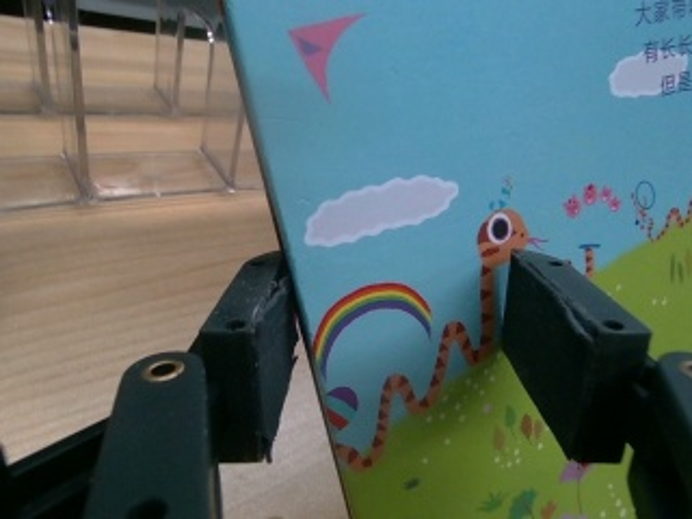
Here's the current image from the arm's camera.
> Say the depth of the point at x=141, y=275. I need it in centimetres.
22.3 centimetres
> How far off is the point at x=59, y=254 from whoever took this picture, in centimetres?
21.9 centimetres
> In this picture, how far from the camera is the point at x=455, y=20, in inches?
3.4 inches
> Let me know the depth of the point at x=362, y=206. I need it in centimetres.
8.5 centimetres
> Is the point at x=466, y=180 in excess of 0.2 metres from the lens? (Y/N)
N
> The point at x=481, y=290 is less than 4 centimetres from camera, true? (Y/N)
N
